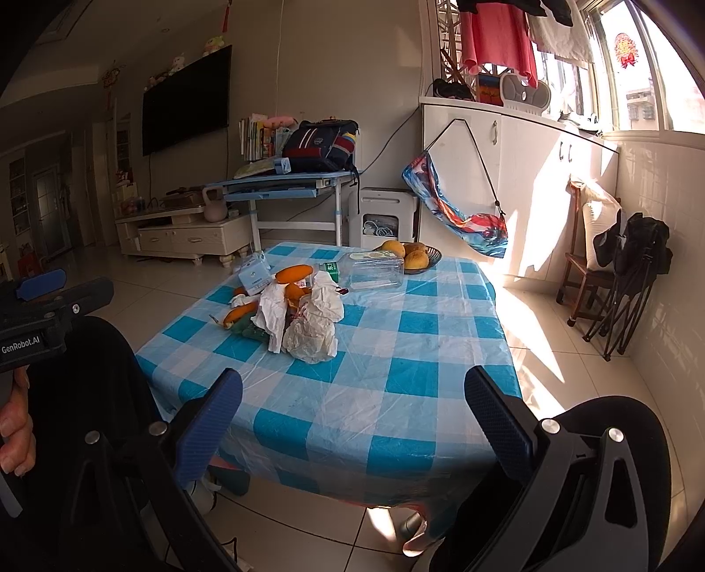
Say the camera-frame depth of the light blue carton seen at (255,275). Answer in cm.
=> 39.6 cm
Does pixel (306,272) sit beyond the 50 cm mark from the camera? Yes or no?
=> no
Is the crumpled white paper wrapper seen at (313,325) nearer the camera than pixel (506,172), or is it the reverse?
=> the crumpled white paper wrapper seen at (313,325)
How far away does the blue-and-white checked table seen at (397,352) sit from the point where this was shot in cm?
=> 31.8 cm
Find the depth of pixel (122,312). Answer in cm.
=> 117.3 cm
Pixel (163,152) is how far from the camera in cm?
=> 180.6 cm
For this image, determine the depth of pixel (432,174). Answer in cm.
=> 118.6 cm
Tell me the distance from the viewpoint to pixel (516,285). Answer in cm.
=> 136.1 cm
